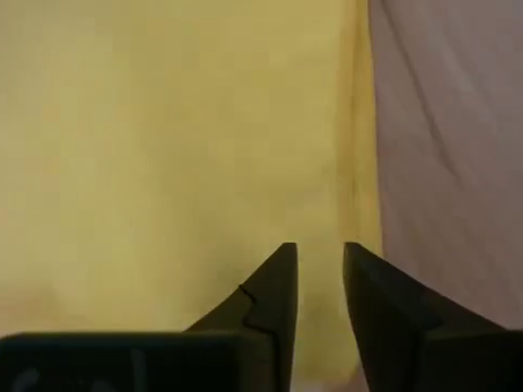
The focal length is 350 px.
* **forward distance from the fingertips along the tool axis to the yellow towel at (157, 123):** 0.06 m
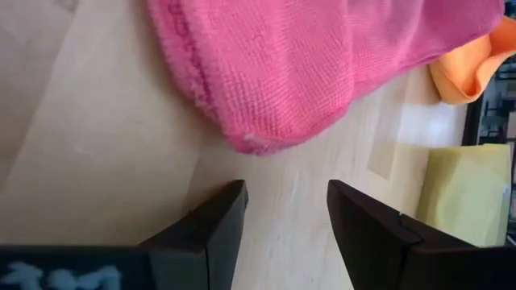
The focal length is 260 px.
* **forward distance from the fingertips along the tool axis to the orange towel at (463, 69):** 0.19 m
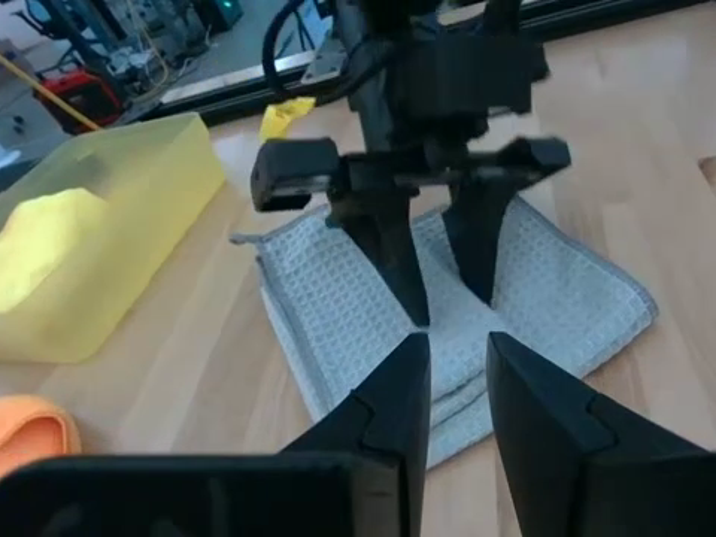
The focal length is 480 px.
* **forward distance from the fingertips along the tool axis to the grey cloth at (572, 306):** 0.15 m
